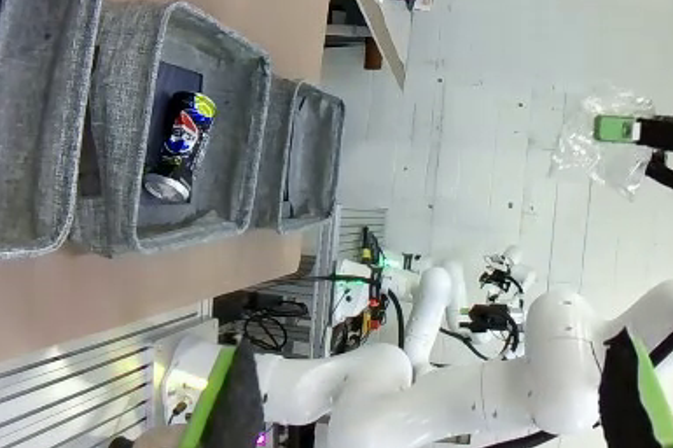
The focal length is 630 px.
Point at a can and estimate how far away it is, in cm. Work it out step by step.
Position in the image: (168, 181)
Endpoints: (162, 201), (198, 93)
Size in the image = √((198 - 162)² + (201 - 93)²) = 114 px
Actual size ≈ 12.2 cm
Depth = focal length · actual size / size in the image = 630 · 12.2 / 114 = 67.4 cm
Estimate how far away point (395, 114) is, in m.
3.715
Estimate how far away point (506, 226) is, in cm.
356.6
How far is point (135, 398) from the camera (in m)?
0.906
